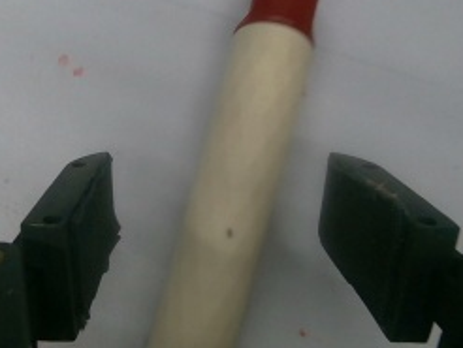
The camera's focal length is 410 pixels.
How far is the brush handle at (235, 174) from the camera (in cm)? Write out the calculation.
True size: about 2.2 cm
Edge pixels: (201, 165), (277, 187)
Apparent size = sqrt((277 - 201)^2 + (187 - 165)^2) = 79 px
Distance = focal length * true size / apparent size = 410 * 2.2 / 79 = 11.4 cm
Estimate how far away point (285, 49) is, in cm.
11.7
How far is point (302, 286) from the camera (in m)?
0.123
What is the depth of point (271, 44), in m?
0.117
